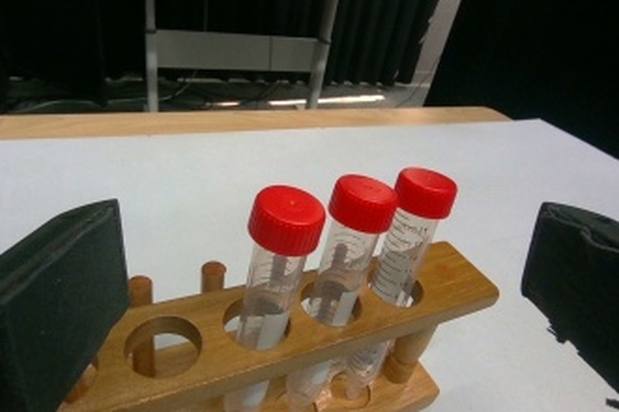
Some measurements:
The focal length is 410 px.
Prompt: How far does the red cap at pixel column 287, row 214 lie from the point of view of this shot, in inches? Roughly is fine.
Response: 4 in

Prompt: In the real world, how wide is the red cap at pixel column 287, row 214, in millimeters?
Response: 19 mm

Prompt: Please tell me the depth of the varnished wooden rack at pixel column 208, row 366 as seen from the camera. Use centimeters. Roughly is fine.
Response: 12 cm

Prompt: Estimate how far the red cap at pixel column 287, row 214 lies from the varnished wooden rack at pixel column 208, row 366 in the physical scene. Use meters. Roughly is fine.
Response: 0.05 m

